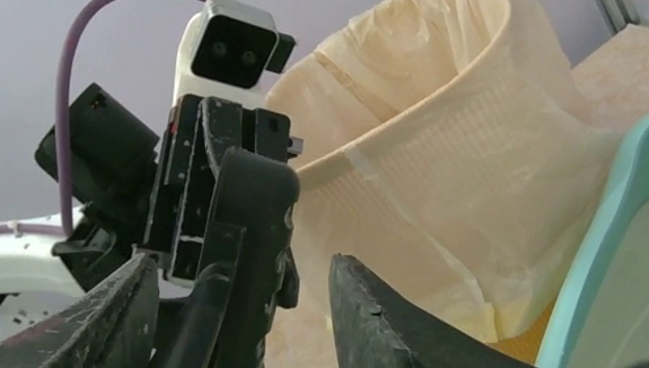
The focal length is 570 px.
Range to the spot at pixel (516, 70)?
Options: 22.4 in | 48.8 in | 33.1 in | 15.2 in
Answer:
15.2 in
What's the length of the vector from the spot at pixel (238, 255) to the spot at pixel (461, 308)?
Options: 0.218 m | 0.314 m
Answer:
0.314 m
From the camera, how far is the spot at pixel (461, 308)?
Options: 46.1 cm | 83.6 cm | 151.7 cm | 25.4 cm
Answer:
46.1 cm
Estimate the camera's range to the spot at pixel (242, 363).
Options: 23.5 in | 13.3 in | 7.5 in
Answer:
7.5 in
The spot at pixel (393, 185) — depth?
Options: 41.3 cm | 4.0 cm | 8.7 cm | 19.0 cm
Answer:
41.3 cm
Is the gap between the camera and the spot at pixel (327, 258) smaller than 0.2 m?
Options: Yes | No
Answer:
No
